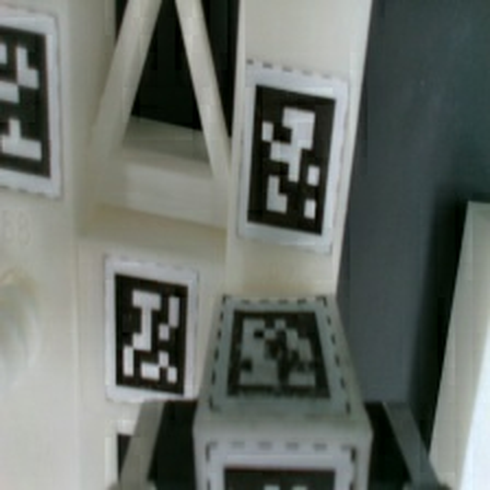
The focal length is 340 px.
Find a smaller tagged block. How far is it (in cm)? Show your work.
Location: (149, 309)
Edge pixels: (106, 330), (195, 330)
Span in pixels = 195 − 106 = 89 px
Real span ≈ 2.6 cm
Depth = focal length × real span ÷ span in pixels = 340 × 2.6 ÷ 89 = 9.9 cm
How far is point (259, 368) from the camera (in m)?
0.070
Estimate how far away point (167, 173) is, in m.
0.101
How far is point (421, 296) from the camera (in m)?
0.200
